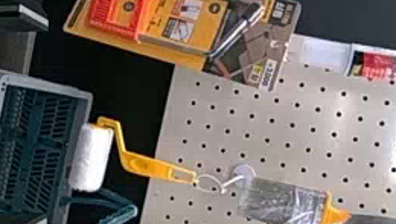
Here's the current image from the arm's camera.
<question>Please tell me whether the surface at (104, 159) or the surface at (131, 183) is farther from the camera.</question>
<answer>surface at (131, 183)</answer>
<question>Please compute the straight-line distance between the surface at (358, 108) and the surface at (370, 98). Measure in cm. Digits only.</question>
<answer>2.2</answer>
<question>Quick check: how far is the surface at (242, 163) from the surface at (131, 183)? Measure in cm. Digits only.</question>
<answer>17.7</answer>
